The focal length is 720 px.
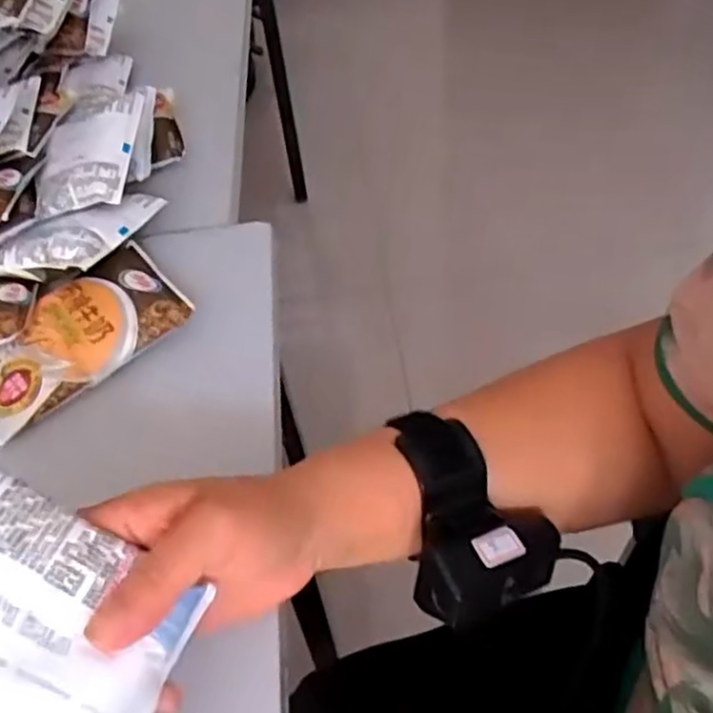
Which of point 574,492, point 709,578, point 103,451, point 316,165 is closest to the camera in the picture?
point 709,578

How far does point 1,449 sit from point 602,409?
0.33 meters

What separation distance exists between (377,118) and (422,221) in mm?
333

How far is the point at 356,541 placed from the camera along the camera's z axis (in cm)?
33.4

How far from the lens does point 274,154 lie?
6.474ft

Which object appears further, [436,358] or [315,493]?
[436,358]

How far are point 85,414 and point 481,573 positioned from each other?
9.75 inches

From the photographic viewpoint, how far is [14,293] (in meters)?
0.47

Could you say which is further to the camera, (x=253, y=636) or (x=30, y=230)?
(x=30, y=230)

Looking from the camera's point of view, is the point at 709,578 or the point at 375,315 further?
the point at 375,315

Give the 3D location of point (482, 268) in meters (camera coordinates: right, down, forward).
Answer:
(0.388, -0.272, 2.186)

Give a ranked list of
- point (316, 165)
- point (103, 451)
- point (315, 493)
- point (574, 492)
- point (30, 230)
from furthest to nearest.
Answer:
point (316, 165) > point (30, 230) > point (103, 451) > point (574, 492) > point (315, 493)

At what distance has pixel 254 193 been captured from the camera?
198.7 centimetres

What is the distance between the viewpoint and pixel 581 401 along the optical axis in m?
0.37

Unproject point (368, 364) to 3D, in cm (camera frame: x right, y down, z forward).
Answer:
(3.9, 2.4, 230.5)

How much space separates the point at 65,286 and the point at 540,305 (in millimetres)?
1947

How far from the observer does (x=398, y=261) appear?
2158mm

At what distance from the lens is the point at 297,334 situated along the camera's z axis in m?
2.19

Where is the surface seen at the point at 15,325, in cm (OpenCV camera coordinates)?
(-20.9, -1.9, 43.9)

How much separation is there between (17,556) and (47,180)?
0.33m

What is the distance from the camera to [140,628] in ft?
0.85

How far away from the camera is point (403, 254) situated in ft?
7.06
